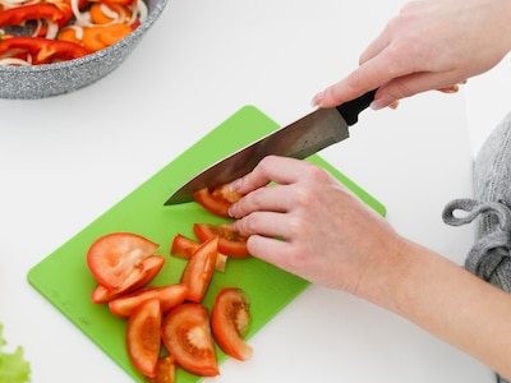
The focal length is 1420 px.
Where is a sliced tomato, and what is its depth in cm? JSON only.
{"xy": [147, 294], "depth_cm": 114.7}
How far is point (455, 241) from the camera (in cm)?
125.7
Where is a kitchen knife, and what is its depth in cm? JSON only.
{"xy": [280, 146], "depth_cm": 121.6}
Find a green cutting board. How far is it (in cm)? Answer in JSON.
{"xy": [161, 229], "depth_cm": 121.6}
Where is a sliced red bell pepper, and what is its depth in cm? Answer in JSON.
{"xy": [35, 49], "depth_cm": 127.9}
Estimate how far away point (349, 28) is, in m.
1.384
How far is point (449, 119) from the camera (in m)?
1.334
